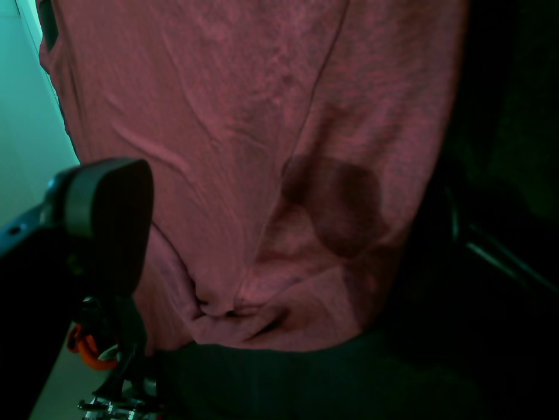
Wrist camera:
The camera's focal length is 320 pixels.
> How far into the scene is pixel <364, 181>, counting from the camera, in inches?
Its depth is about 4.3 inches.
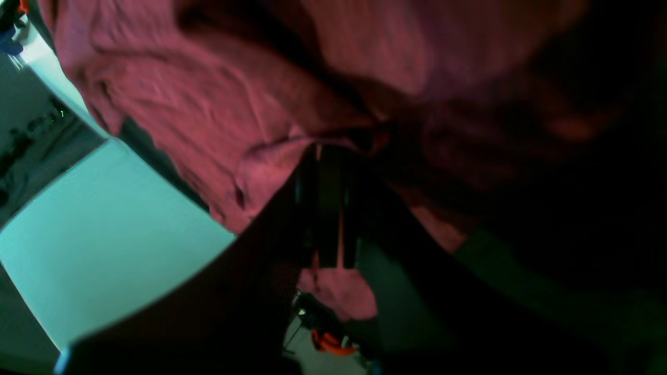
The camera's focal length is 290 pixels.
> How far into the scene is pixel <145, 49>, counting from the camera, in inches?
Its depth is about 5.3 inches.
